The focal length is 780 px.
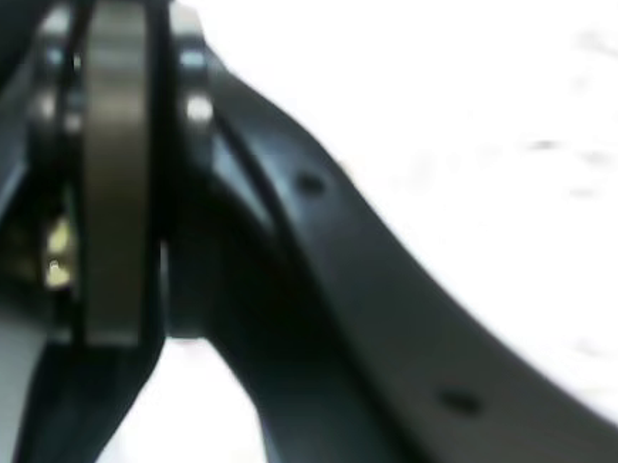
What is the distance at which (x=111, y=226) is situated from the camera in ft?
0.303

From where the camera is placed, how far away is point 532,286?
1.208ft

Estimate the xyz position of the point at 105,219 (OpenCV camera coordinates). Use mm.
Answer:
(-25, -1, 92)

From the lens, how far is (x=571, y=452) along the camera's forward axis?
61mm

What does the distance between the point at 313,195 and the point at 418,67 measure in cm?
29.9

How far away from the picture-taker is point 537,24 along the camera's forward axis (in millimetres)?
391

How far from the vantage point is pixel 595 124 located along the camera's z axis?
391 millimetres

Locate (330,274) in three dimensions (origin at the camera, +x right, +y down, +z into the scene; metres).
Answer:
(0.001, 0.004, 0.074)

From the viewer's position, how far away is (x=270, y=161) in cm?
8.7

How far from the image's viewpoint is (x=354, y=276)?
0.075m

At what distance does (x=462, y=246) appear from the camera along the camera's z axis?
361mm

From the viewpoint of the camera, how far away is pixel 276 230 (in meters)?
0.081

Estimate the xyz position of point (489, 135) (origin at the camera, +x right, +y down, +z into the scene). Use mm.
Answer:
(78, -45, 374)

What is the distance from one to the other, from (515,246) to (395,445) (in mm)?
317
